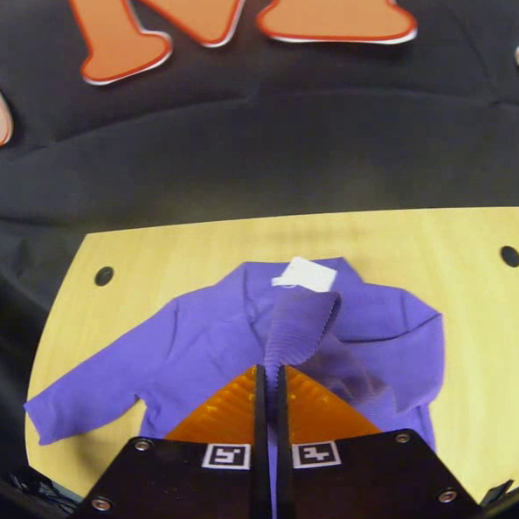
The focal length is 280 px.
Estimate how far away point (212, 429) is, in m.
0.081
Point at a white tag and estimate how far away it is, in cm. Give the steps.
Pixel: (305, 274)
Edge pixels: (283, 270), (335, 278)
Span in the image = √((335 − 283)² + (278 − 270)²) = 53 px
Actual span ≈ 8.7 cm
Distance from the camera = focal length × actual span / span in the image = 280 × 8.7 / 53 = 46.0 cm
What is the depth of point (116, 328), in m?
0.448
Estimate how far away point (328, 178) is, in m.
0.428
